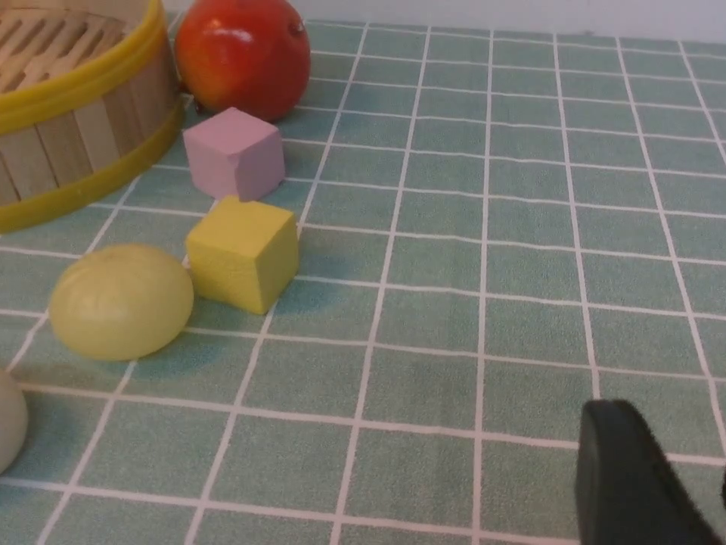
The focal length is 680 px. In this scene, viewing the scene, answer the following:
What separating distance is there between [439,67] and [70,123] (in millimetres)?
251

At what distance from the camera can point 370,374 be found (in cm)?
28.6

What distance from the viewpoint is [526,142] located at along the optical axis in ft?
1.365

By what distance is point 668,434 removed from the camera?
26.2 centimetres

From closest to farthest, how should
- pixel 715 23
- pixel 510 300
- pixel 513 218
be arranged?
pixel 510 300 < pixel 513 218 < pixel 715 23

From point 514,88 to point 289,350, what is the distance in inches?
10.52

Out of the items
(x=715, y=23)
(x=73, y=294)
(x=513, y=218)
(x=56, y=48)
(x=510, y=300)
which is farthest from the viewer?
(x=715, y=23)

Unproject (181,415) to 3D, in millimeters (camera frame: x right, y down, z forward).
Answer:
(-71, 56, 273)

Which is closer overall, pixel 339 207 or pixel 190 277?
pixel 190 277

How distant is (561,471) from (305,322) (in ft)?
0.413

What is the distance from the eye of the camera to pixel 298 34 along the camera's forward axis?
0.398 metres

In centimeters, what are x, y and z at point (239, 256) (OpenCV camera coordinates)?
(-5.1, -0.7, 29.1)

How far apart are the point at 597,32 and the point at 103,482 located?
46.4cm

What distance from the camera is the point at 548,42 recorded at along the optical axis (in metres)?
0.514

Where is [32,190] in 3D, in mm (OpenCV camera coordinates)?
(-161, -40, 350)

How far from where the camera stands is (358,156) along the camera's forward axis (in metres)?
0.406

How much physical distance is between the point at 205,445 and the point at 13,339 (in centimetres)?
10.5

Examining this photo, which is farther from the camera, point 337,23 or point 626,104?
point 337,23

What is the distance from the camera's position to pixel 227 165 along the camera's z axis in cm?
35.0

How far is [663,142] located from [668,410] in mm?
207

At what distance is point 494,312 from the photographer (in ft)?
1.020

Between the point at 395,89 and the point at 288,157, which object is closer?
the point at 288,157

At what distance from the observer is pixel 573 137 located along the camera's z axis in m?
0.419
